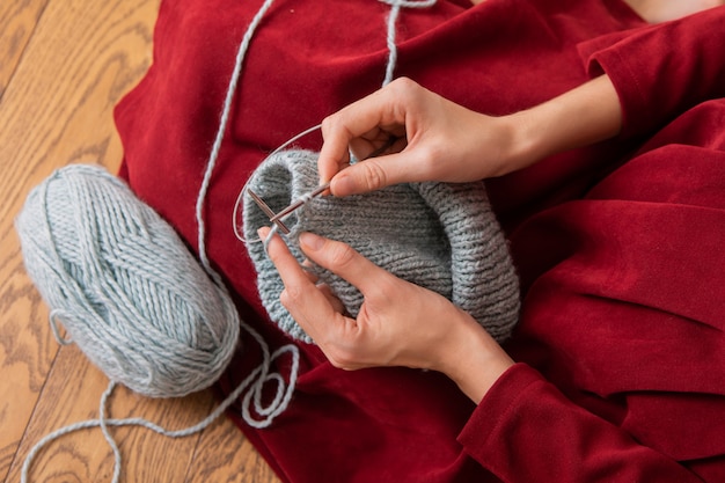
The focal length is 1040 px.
Find the depth of the gray knitted hat. Reply in plain English.
=> 0.787 m, roughly.
What's the camera's distance to the spot at (544,297)? Reply in plain English.
=> The camera is 0.821 m from the spot at (544,297).
I'm wondering how far the spot at (203,232) is from the gray knitted hat @ (389,239). Reply in plain English.
=> Straight line: 0.187 m.
Could you estimate how far the spot at (203,218) is from the camera? Reply in plain English.
=> Somewhere near 0.886 m.
